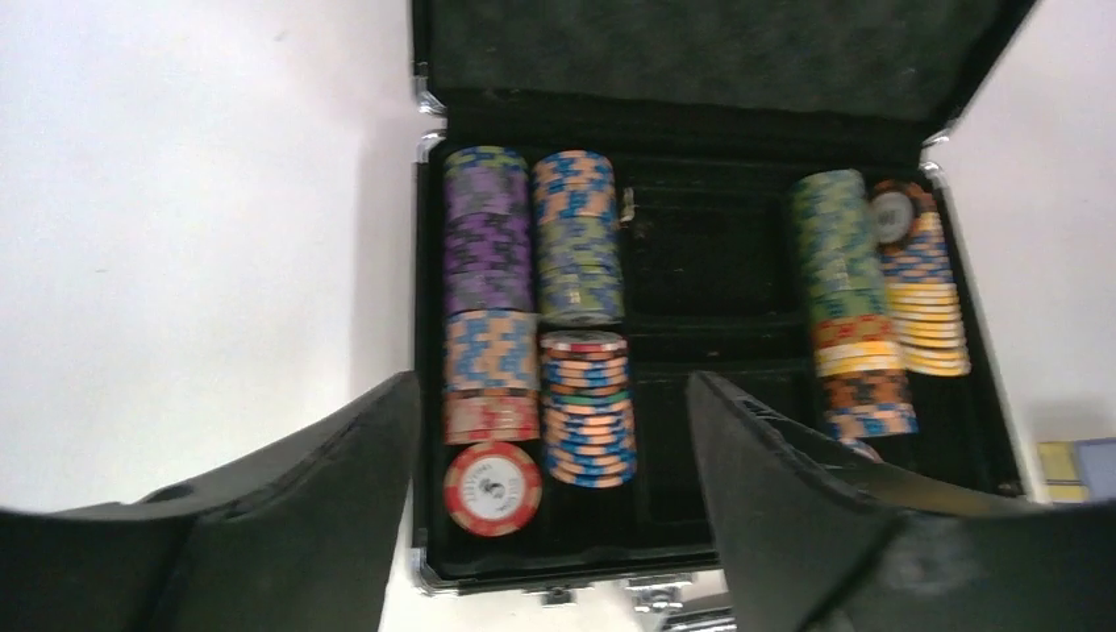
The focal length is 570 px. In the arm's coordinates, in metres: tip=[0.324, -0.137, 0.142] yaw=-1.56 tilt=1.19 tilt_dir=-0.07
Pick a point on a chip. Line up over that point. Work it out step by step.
Chip: pixel (494, 483)
Where the gripper would land: (513, 424)
Error right in the image ~ -0.006 m
Error up in the image ~ -0.023 m
Image right, in the arm's axes = (cos(yaw), sin(yaw)) = (cos(-1.56), sin(-1.56)) = (0.011, -1.000)
Image up, in the arm's axes = (-sin(yaw), cos(yaw)) = (1.000, 0.011)
Move = error right * image right + error up * image up = -0.006 * (0.011, -1.000) + (-0.023) * (1.000, 0.011) = (-0.023, 0.006) m
Target = tip + move = (0.324, -0.137) + (-0.023, 0.006) = (0.301, -0.131) m
Length of the move = sqrt((-0.023)**2 + 0.006**2) = 0.024 m
Already lined up (within 0.02 m)? 0.024 >= 0.02, so no
